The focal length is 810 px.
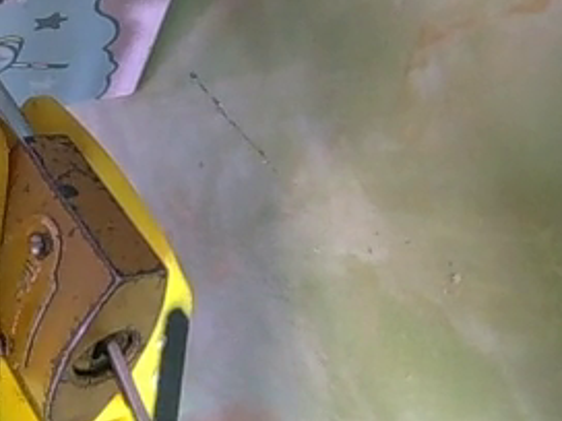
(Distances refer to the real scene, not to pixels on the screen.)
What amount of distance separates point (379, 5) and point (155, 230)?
4.4 centimetres

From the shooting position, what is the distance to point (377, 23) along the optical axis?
0.361ft

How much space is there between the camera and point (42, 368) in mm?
94

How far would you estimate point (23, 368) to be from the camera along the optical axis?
9.7cm

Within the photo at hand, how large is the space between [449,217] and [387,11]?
28mm

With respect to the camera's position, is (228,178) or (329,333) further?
(228,178)

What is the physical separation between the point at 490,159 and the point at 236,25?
0.067 meters

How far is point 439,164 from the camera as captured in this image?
0.342 feet

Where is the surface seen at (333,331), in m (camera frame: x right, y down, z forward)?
(0.009, 0.021, 0.138)

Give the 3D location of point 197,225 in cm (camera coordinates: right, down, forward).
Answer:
(-2.0, 0.4, 18.8)

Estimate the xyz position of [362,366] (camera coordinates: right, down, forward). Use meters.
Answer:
(0.013, 0.025, 0.132)

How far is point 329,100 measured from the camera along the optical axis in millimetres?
125

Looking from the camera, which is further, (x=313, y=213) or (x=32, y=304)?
(x=313, y=213)

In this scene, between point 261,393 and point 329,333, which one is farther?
point 261,393

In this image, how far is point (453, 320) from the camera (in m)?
0.108

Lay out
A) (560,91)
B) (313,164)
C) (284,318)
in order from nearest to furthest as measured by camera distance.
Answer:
(560,91) < (313,164) < (284,318)

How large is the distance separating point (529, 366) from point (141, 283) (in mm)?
46

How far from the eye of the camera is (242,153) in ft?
0.515

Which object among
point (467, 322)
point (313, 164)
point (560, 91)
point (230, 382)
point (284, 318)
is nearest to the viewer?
point (560, 91)

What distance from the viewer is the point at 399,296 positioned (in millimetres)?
118

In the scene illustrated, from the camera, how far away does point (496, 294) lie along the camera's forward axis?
100 millimetres

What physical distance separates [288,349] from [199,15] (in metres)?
0.069

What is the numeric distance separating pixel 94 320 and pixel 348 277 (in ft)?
0.171
